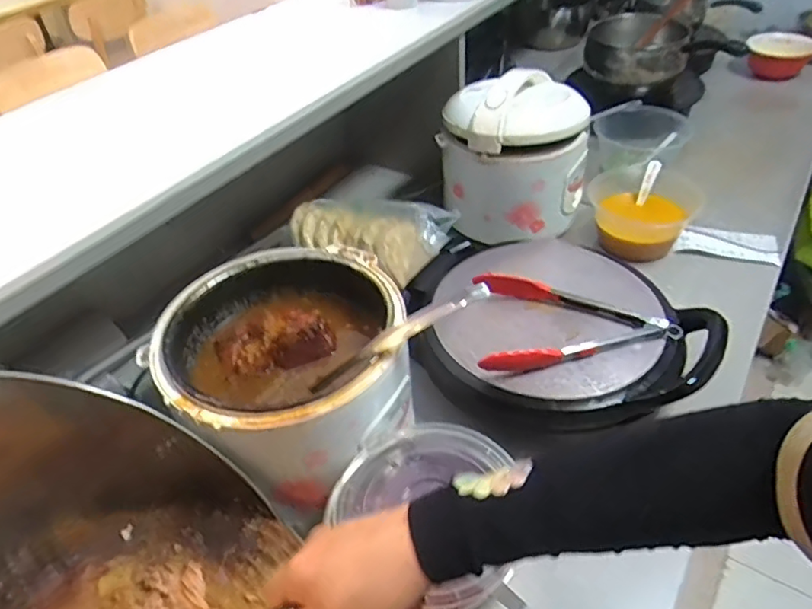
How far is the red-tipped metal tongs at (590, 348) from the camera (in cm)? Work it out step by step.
Edges: (473, 280), (682, 337)
True span ≈ 26.1 cm
Apparent span = √((682 - 473)² + (337 - 280)²) = 217 px
Focal length ≈ 590 px
Depth = focal length × true span / apparent span = 590 × 26.1 / 217 = 71.0 cm
